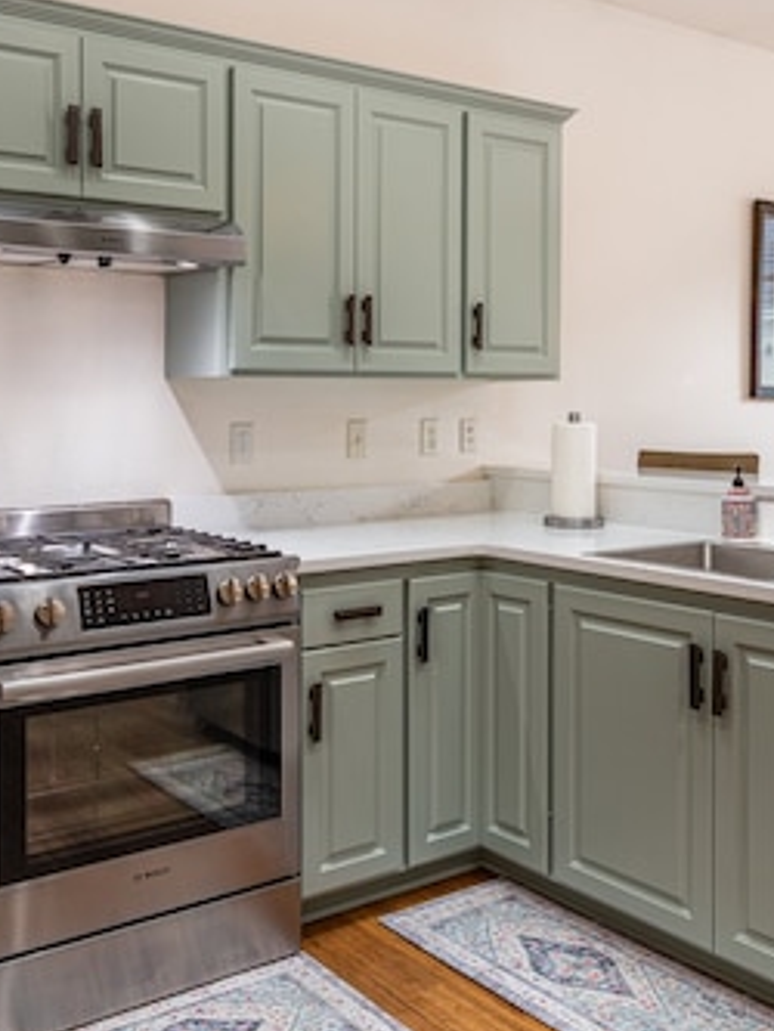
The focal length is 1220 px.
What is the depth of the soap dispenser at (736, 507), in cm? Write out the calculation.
Opposite edges: (740, 466), (743, 539)
Real span ≈ 19.2 cm
Apparent span = √((743 − 740)² + (539 − 466)²) = 73 px
Distance from the camera = focal length × real span / apparent span = 1220 × 19.2 / 73 = 320.9 cm
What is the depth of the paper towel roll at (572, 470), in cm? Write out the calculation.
Opposite edges: (573, 411), (572, 528)
Real span ≈ 34.1 cm
Apparent span = √((573 − 572)² + (528 − 411)²) = 117 px
Distance from the camera = focal length × real span / apparent span = 1220 × 34.1 / 117 = 355.6 cm
